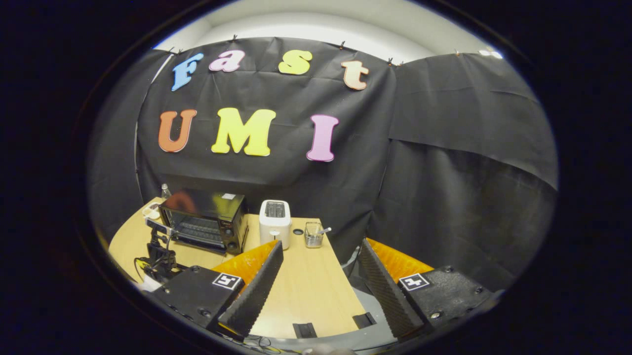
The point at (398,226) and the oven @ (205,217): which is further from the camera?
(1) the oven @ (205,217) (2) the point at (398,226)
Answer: (2)
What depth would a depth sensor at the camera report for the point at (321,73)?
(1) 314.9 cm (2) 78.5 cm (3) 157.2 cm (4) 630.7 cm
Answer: (2)
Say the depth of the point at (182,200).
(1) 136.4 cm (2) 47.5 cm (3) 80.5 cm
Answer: (2)
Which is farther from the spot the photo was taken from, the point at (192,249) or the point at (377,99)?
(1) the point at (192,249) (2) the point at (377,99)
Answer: (2)
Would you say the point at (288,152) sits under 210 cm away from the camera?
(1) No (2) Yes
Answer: (2)
